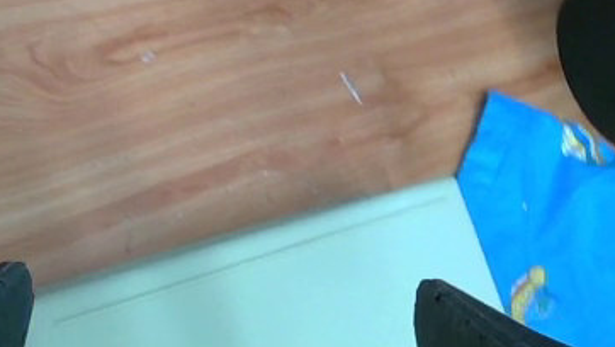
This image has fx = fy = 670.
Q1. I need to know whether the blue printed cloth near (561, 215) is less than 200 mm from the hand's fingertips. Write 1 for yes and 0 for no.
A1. 0

